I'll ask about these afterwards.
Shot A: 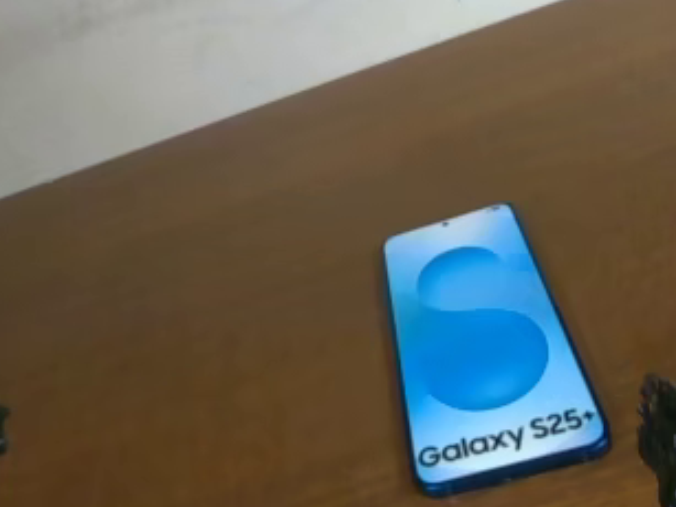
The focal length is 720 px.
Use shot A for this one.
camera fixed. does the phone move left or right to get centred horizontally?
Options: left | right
left
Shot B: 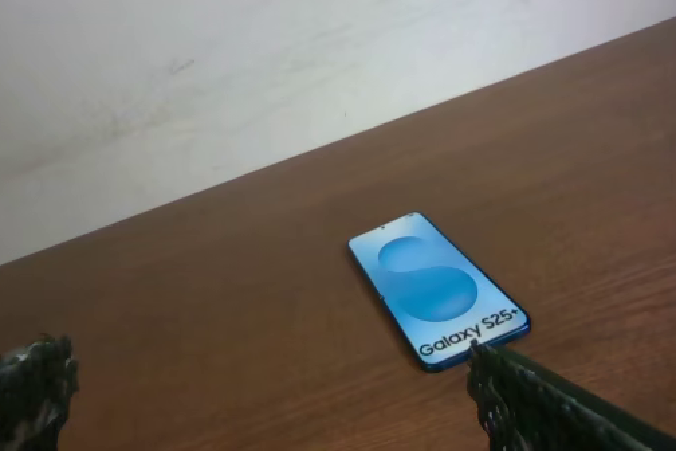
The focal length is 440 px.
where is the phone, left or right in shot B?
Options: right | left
right
